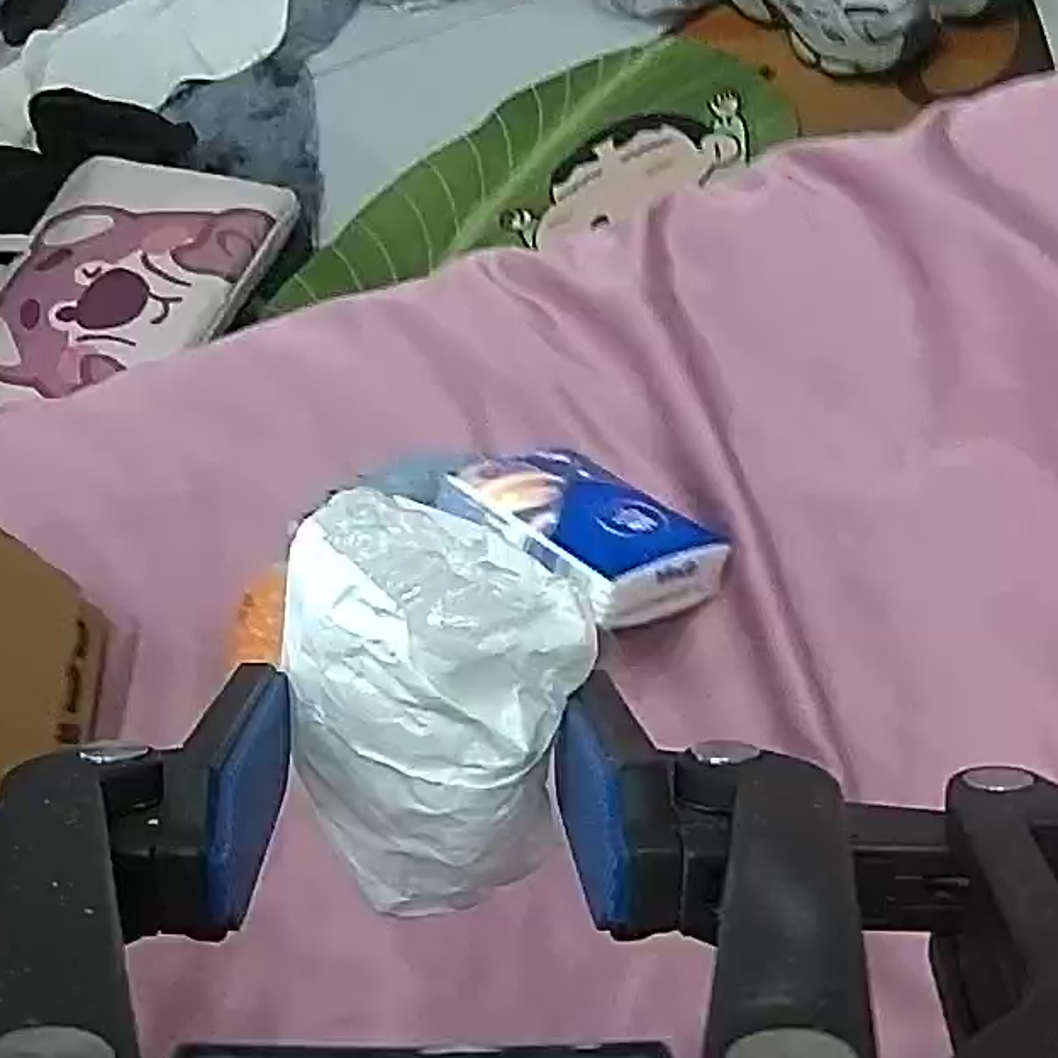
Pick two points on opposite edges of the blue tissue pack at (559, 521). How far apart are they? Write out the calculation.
Physical span ≈ 7.9 cm
Endpoints: (460, 466), (701, 602)
Apparent span = √((701 - 460)² + (602 - 466)²) = 277 px
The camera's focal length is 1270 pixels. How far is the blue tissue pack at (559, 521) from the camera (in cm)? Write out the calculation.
Depth = focal length · physical span / apparent span = 1270 · 7.9 / 277 = 36.2 cm
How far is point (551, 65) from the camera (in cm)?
125.9
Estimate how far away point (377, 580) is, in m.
0.14
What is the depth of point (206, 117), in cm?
144.2
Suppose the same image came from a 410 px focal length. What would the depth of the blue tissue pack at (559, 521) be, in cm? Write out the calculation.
Depth = focal length · physical span / apparent span = 410 · 7.9 / 277 = 11.7 cm
